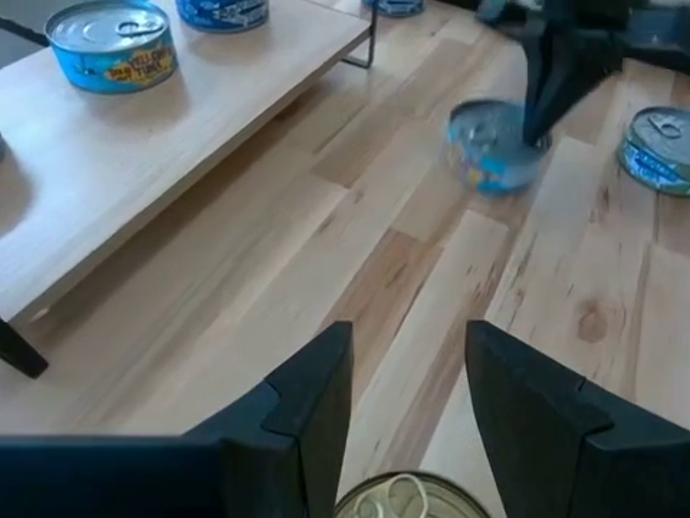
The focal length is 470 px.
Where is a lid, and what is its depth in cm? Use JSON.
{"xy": [99, 26], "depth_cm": 34.2}
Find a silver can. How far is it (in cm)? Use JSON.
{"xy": [677, 150], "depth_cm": 38.2}
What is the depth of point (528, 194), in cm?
38.0
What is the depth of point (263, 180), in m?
0.364
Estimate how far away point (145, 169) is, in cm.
29.8
